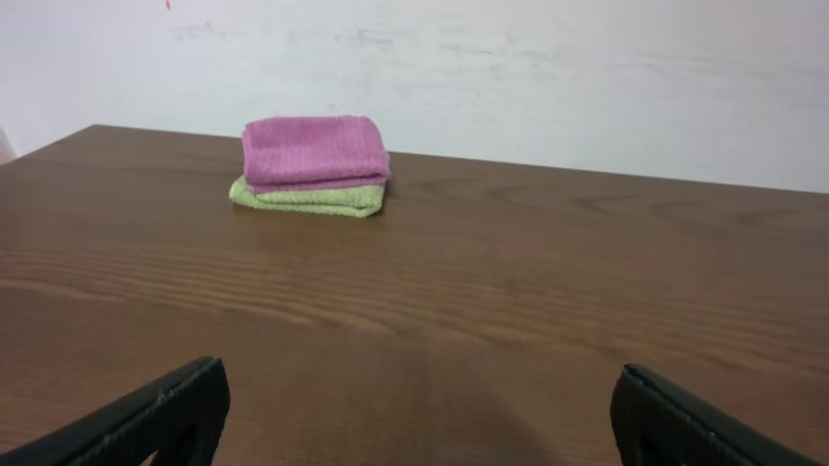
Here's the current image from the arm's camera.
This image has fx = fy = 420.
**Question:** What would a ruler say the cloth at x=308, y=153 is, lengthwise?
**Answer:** Approximately 150 mm.

